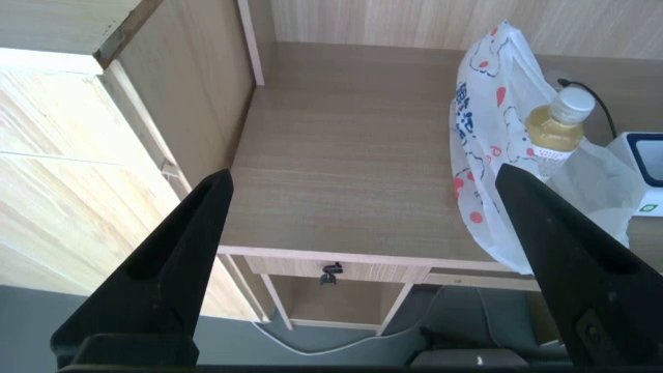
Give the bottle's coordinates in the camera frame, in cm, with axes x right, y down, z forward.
24.6, -7.9, 37.4

